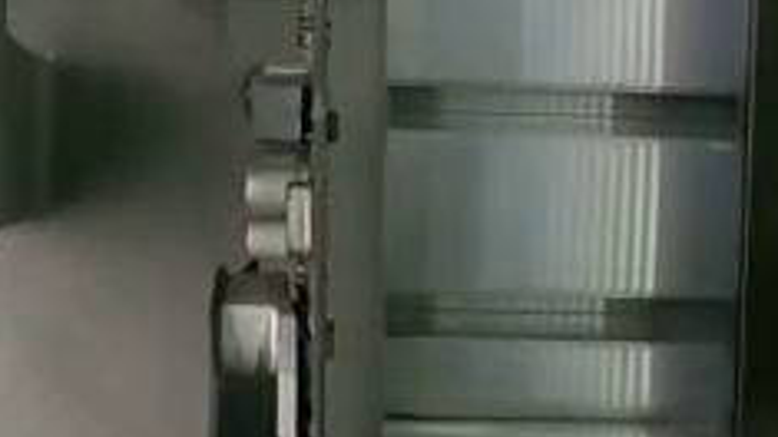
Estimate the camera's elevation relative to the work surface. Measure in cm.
25.0 cm
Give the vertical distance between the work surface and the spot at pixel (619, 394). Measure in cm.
0.0 cm
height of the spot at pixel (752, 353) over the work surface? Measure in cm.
1.5 cm
